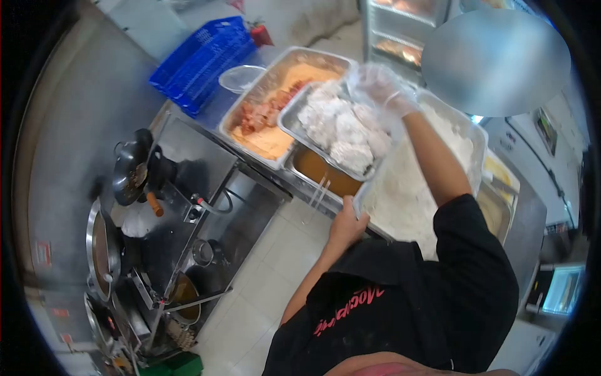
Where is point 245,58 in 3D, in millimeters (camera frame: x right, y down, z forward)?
(-330, -808, 916)

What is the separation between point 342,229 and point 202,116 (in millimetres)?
966

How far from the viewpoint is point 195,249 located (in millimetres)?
1434

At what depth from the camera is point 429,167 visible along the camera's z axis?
12.21 inches

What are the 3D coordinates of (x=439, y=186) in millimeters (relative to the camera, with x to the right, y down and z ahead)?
(267, -13, 298)

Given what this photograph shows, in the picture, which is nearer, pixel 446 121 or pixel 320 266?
pixel 320 266

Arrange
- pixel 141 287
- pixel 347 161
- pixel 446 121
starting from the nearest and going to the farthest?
pixel 347 161 < pixel 446 121 < pixel 141 287

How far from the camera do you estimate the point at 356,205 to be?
0.479 meters

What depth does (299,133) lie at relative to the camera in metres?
0.551

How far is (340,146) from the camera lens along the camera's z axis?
483 millimetres

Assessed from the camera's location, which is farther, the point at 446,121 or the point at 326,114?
the point at 446,121

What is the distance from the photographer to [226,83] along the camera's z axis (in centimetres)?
77.1

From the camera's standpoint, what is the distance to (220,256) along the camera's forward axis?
4.773ft

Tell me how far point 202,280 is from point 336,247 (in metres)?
1.434

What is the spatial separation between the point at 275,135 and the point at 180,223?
1.973 ft

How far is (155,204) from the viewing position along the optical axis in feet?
1.829

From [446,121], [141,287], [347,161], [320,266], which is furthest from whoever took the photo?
[141,287]

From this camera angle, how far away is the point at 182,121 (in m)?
0.982

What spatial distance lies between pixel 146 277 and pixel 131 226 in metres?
0.340

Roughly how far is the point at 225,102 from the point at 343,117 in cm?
70.4

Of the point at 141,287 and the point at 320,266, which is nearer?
the point at 320,266

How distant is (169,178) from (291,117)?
2.216 ft

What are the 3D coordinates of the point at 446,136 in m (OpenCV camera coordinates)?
(0.557, -0.218, 0.555)
